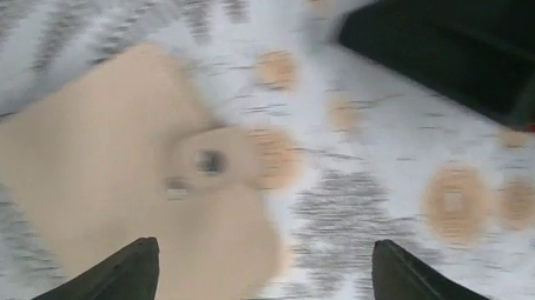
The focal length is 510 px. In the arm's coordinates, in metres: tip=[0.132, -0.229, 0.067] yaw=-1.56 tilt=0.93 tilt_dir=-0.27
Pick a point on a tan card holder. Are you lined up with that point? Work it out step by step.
Tan card holder: at (119, 166)
Spot straight below the gripper: (212, 234)
Offset right in the image ≈ -0.039 m
Offset up in the image ≈ 0.027 m
Image right, in the arm's axes = (cos(yaw), sin(yaw)) = (cos(-1.56), sin(-1.56)) = (0.011, -1.000)
Image up, in the arm's axes = (-sin(yaw), cos(yaw)) = (1.000, 0.011)
Move = offset right * image right + offset up * image up = -0.039 * (0.011, -1.000) + 0.027 * (1.000, 0.011) = (0.027, 0.039) m
Target = tip + move = (0.132, -0.229) + (0.027, 0.039) = (0.159, -0.190) m
Distance to move = sqrt(0.027^2 + 0.039^2) = 0.047 m
Lined up (within 0.02 m)? 0.047 >= 0.02, so no
